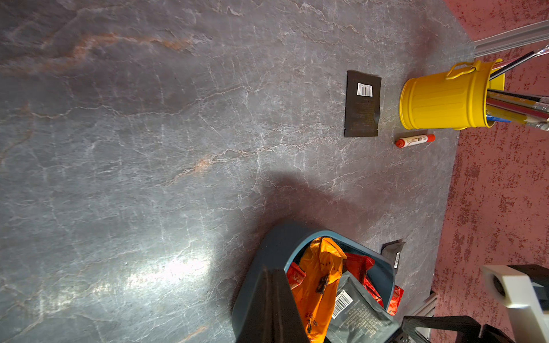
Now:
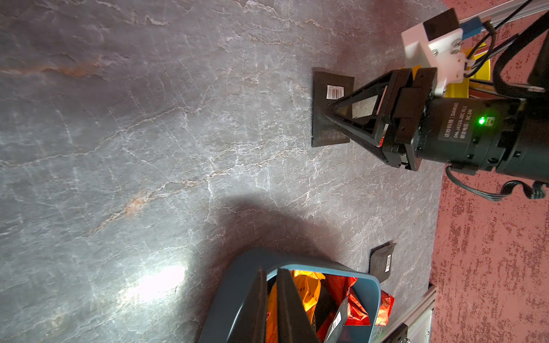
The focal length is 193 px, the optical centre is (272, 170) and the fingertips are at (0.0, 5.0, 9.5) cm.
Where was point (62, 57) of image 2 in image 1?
[165, 32]
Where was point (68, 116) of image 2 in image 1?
[163, 81]
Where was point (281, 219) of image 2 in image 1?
[311, 200]
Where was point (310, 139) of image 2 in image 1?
[342, 130]
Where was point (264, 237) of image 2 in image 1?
[295, 214]
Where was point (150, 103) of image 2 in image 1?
[223, 79]
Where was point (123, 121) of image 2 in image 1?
[201, 91]
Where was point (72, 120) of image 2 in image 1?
[166, 85]
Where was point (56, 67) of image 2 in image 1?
[161, 39]
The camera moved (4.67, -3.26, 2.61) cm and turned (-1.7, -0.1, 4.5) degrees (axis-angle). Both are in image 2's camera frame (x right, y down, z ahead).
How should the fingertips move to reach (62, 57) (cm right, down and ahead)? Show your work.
Match in image 1: (165, 32)
Lens distortion: small
With the camera's turn undone = (165, 32) rotated by (1.7, 0.1, -4.5) degrees = (152, 32)
Disparity in x = 152 - 62 = 90 px
Pixels from centre = 152 - 272 = -120 px
Depth = (focal length · move right - pixels from centre · move ahead) / disparity = (193 · 4.67 - (-120) · 2.61) / 90 = (901.31 - (-313.2)) / 90 = 1214.51 / 90 = 13.5 cm
Right of the camera ≈ -14.8 cm
Down from the camera ≈ -7.5 cm
From the fingertips = (right, down, depth) - fingertips = (-14.8, -7.5, 13.5) - (0.0, 5.0, 9.5) = (-14.8, -12.5, 4.0) cm
Between the fingers? no
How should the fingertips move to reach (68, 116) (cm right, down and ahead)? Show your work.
Match in image 1: (163, 81)
Lens distortion: small
With the camera's turn undone = (163, 81) rotated by (1.7, 0.1, -4.5) degrees = (155, 83)
Disparity in x = 155 - 68 = 87 px
Pixels from centre = 155 - 272 = -117 px
Depth = (focal length · move right - pixels from centre · move ahead) / disparity = (193 · 4.67 - (-117) · 2.61) / 87 = (901.31 - (-305.37)) / 87 = 1206.68 / 87 = 13.9 cm
Right of the camera ≈ -14.7 cm
Down from the camera ≈ -3.6 cm
From the fingertips = (right, down, depth) - fingertips = (-14.7, -3.6, 13.9) - (0.0, 5.0, 9.5) = (-14.7, -8.6, 4.4) cm
Between the fingers? no
